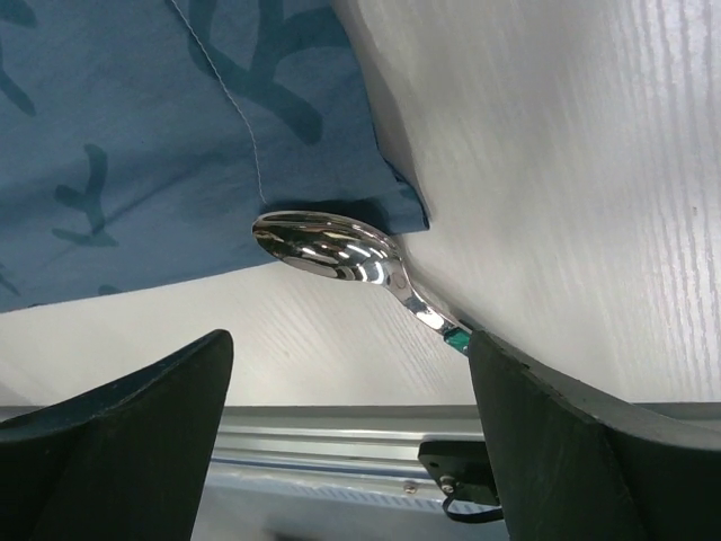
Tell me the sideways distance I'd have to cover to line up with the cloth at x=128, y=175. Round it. Seen from the wrist camera, the cloth is offset from the fingertips by 9 cm to the left.
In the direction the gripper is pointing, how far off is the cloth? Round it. In the gripper's forward direction, the gap from the tips to the cloth measures 7 cm.
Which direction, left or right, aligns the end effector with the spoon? The lateral correction needed for the spoon is to the left.
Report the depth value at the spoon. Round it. From the lens, the spoon is about 17 cm away.
